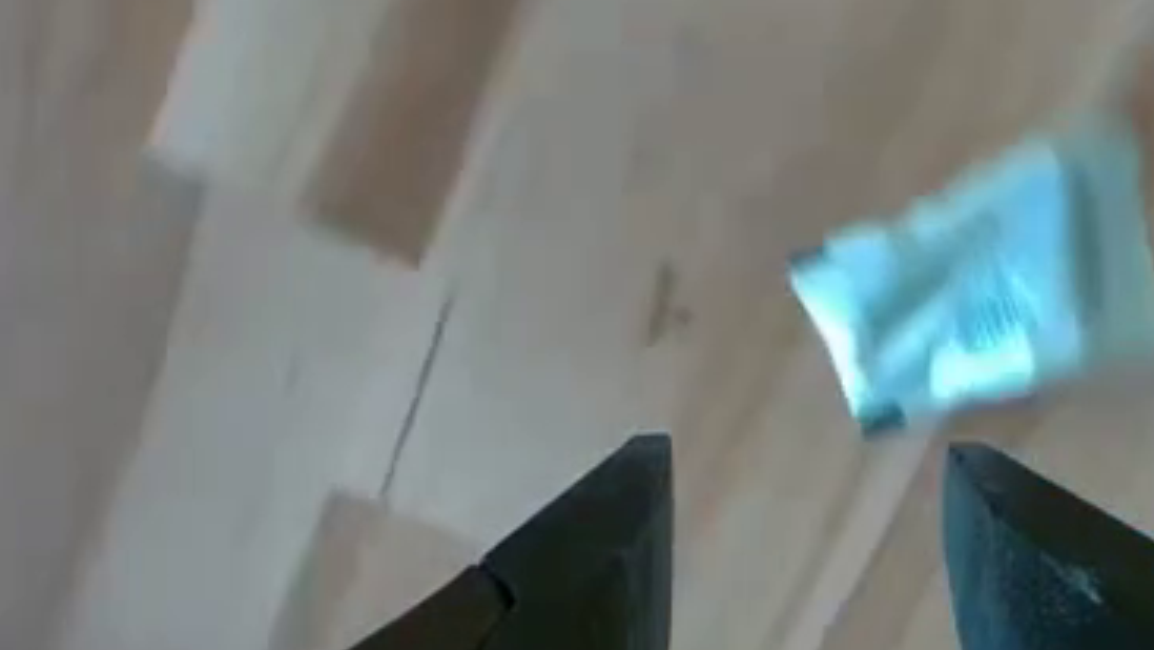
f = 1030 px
> How much length does the crinkled packet at pixel (x=979, y=298) have, in m? Number only.
0.056
> Let me know whether the crinkled packet at pixel (x=979, y=298) exceeds 0.05 metres in width. Answer yes or no.
no
> Guess how far the crinkled packet at pixel (x=979, y=298) is from the lens. Give it in m. Number only.
0.165
